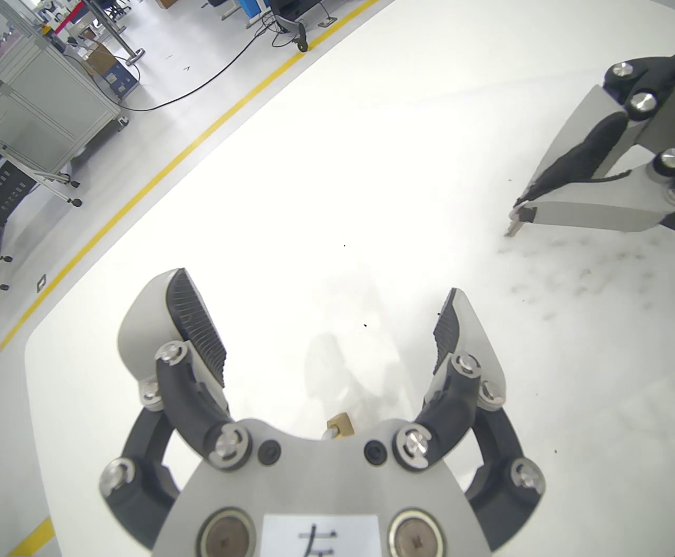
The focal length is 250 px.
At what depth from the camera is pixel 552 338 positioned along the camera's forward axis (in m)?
0.174

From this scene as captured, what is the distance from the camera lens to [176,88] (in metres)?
2.161

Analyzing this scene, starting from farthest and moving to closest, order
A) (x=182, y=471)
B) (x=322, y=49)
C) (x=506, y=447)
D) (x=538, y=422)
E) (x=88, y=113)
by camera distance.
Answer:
(x=88, y=113) → (x=322, y=49) → (x=182, y=471) → (x=538, y=422) → (x=506, y=447)

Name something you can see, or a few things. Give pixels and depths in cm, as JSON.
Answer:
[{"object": "key", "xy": [511, 228], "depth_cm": 20.3}, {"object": "lock", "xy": [340, 422], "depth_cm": 18.3}]

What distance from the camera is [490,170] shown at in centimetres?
23.4

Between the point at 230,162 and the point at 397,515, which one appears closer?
the point at 397,515

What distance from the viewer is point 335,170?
0.945ft

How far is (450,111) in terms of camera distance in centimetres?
27.0

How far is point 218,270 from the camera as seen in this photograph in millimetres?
287

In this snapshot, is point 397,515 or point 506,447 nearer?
point 397,515

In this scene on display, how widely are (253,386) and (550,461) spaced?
229 mm

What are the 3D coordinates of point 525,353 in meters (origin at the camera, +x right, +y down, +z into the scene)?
(0.144, 0.054, 0.176)

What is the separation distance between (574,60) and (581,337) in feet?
1.035

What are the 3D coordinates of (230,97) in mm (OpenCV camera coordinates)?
(-714, -1326, 1786)

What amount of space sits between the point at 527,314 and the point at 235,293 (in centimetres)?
26.4

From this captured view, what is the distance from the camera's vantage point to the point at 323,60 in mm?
370

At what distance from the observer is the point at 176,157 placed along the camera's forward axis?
5.660ft

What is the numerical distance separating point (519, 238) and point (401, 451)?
0.719 ft
